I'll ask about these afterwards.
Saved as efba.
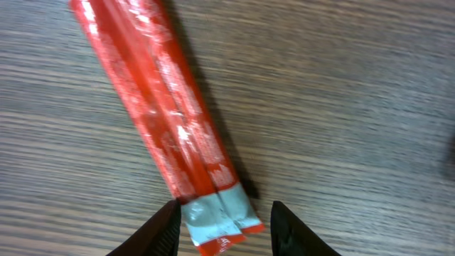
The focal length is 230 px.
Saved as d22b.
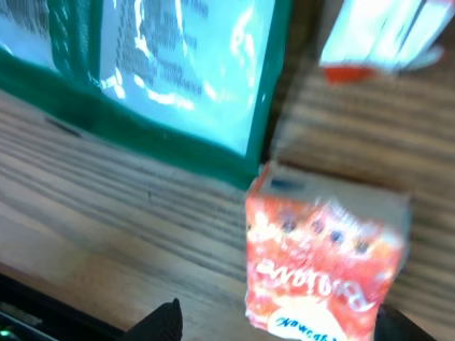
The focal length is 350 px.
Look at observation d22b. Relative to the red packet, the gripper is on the left.
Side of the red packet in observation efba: left.
